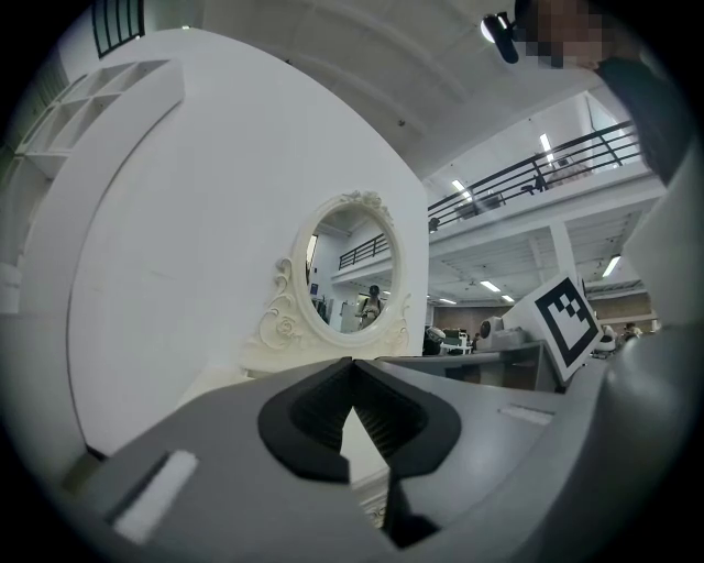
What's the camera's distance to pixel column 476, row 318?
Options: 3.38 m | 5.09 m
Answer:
5.09 m
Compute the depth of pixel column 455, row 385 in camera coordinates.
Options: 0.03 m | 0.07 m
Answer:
0.07 m
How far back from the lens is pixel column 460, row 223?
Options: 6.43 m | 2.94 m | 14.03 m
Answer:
2.94 m
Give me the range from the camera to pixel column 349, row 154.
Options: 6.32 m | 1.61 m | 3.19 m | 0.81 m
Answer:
0.81 m
